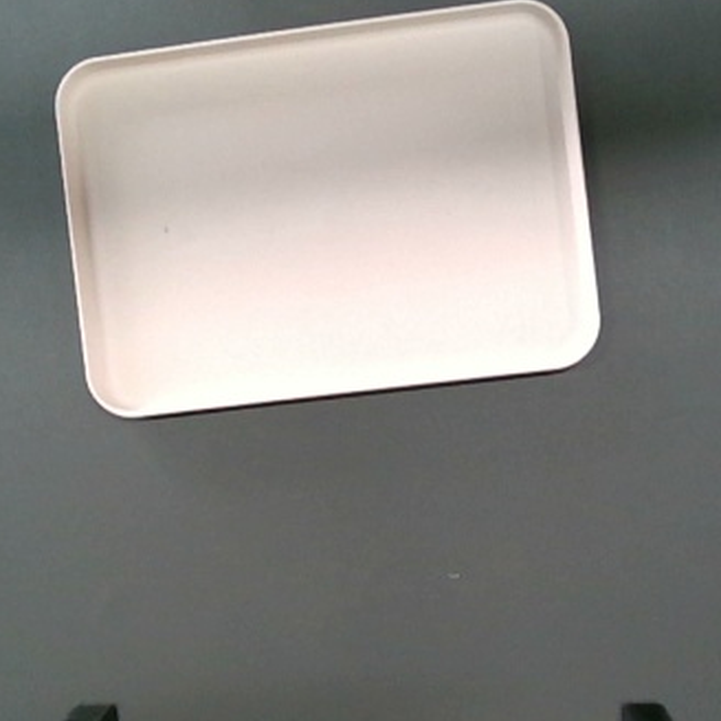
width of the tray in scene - 268 millimetres
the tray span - 380 millimetres
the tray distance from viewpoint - 623 millimetres
